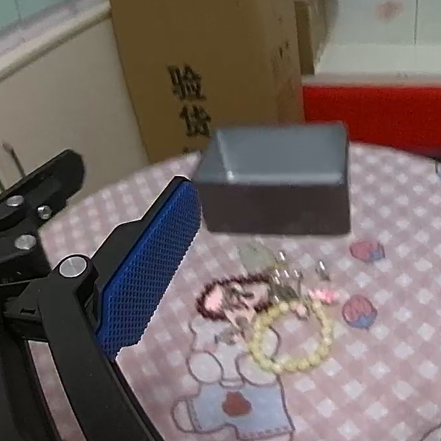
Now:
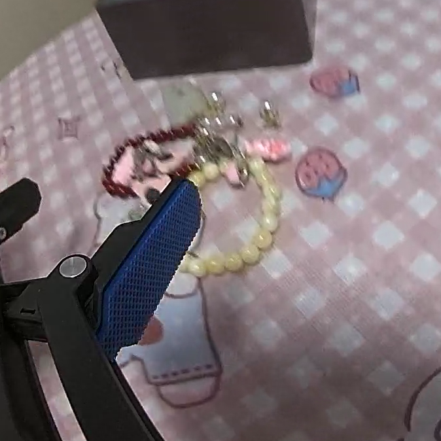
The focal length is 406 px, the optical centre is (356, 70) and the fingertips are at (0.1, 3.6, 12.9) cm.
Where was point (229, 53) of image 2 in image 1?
[289, 223]
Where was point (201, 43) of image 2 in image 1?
[268, 215]
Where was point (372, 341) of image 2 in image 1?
[393, 411]
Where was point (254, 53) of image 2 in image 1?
[307, 225]
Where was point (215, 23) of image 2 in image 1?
[283, 205]
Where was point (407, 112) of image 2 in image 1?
[417, 273]
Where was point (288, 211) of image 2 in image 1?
[338, 334]
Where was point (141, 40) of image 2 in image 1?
[219, 208]
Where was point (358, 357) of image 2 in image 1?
[384, 420]
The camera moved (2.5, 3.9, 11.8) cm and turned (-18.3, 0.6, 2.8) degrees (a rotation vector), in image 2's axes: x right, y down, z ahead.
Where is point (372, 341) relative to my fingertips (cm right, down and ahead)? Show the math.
In image 1: (393, 411)
Lens distortion: too large to triangulate
Depth by eye: about 14.2 cm
Right of the camera: about 0.7 cm
Down from the camera: about 11.3 cm
Offset = (right, down, depth) - fingertips = (0.7, 11.3, 14.2) - (0.1, 3.6, 12.9) = (0.6, 7.7, 1.3) cm
If I closed now, would that point be between the fingertips? no
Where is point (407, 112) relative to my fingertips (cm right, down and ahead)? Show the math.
In image 1: (417, 273)
Lens distortion: too large to triangulate
Depth by eye: about 23.4 cm
Right of the camera = (x - centre x) * depth / focal length = (407 - 356) * 23.4 / 406 = 2.9 cm
Down from the camera = (y - centre y) * depth / focal length = (112 - 70) * 23.4 / 406 = 2.4 cm
Offset = (right, down, depth) - fingertips = (2.9, 2.4, 23.4) - (0.1, 3.6, 12.9) = (2.8, -1.2, 10.5) cm
If I closed now, would that point be between the fingertips? no
